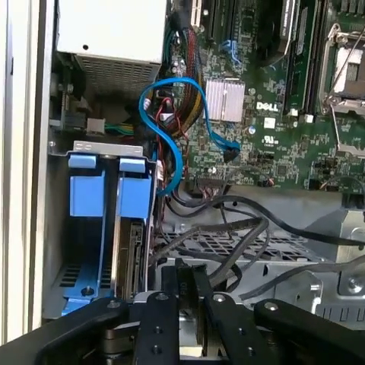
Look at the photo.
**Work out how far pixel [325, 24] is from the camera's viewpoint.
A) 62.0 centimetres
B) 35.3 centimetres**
B)

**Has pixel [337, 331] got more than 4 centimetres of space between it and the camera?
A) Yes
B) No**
A)

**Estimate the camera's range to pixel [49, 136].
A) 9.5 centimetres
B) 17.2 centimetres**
B)

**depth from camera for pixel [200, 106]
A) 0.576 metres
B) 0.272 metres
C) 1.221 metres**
B)

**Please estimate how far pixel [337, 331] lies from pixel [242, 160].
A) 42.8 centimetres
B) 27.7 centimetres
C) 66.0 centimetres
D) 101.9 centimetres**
B)

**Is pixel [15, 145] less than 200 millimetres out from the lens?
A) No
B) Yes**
A)

